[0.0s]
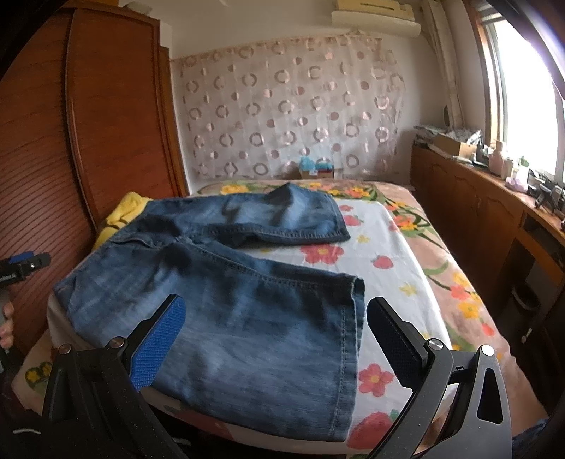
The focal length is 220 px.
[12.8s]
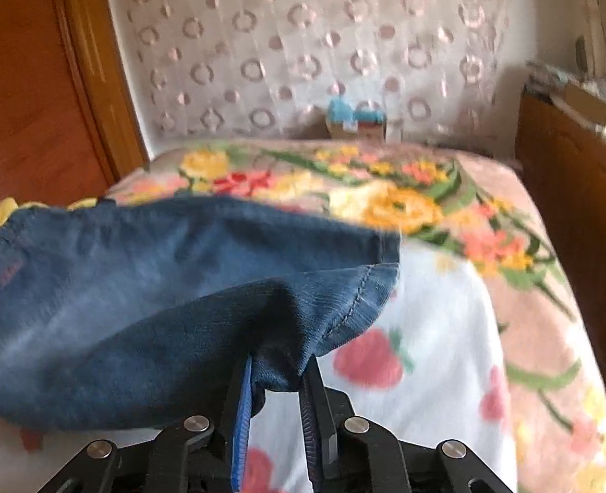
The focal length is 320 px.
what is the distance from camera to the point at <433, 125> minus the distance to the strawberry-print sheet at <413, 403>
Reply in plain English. The camera's distance to the point at <433, 125> is greater than its distance to the strawberry-print sheet at <413, 403> by 1503 mm.
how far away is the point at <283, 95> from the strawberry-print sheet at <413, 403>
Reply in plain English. The distance from the strawberry-print sheet at <413, 403> to the point at <283, 95> is 1885 mm.
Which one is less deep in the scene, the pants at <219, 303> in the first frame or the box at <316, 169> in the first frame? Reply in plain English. In the comparison between the pants at <219, 303> in the first frame and the box at <316, 169> in the first frame, the closer to the camera is the pants.
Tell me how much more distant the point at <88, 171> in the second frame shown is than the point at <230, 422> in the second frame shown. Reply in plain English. The distance from the camera to the point at <88, 171> in the second frame shown exceeds that to the point at <230, 422> in the second frame shown by 950 mm.
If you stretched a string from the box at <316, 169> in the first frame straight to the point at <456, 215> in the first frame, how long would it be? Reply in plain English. The box at <316, 169> in the first frame and the point at <456, 215> in the first frame sit about 1305 mm from each other.
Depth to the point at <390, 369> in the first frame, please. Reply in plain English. By my estimate, the point at <390, 369> in the first frame is 160 mm from the camera.
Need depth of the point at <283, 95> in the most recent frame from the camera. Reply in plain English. The point at <283, 95> in the most recent frame sits 1763 mm from the camera.
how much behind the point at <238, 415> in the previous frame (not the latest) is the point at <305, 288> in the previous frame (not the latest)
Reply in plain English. Relative to the camera, the point at <305, 288> in the previous frame (not the latest) is deeper than the point at <238, 415> in the previous frame (not the latest) by 135 mm.
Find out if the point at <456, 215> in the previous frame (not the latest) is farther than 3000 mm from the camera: Nope
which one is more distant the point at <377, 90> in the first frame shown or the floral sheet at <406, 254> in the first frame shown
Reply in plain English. Between the point at <377, 90> in the first frame shown and the floral sheet at <406, 254> in the first frame shown, the more distant from the lens is the point at <377, 90> in the first frame shown.
